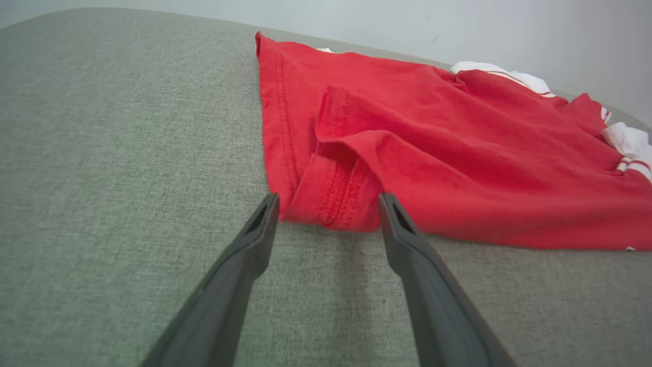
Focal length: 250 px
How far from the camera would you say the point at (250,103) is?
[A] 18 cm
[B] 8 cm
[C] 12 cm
A
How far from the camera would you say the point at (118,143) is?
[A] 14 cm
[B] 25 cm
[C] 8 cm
A
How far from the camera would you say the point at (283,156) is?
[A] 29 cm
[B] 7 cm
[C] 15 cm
C
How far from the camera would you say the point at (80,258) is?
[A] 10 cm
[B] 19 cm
A
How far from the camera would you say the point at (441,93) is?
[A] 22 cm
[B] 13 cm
A
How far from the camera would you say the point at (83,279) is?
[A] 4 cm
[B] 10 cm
B
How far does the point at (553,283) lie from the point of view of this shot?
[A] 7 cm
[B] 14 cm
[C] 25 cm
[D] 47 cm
B
